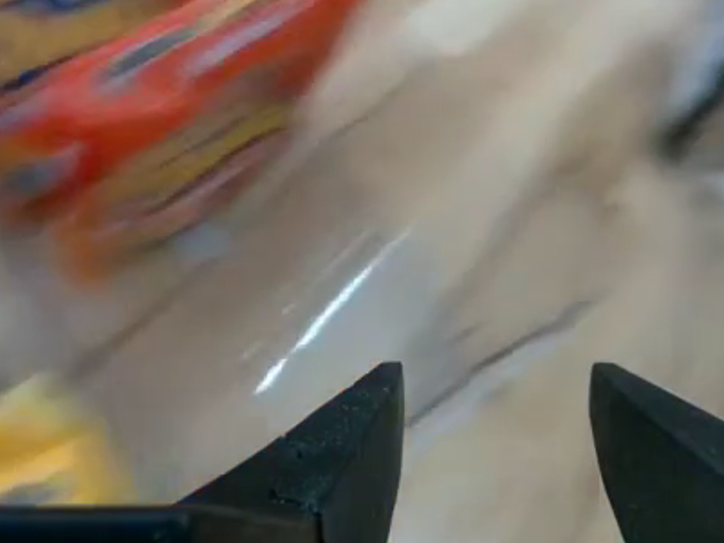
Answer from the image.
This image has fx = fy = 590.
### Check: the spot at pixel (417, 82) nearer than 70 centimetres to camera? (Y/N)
Y

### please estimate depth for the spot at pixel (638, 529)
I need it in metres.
0.080 metres or so.

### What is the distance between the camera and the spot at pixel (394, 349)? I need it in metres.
Around 0.273 metres.

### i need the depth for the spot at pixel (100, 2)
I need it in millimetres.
296 millimetres, roughly.

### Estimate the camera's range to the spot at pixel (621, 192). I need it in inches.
It's about 13.8 inches away.

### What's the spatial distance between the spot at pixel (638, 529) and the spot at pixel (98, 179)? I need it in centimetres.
roughly 18.0 centimetres

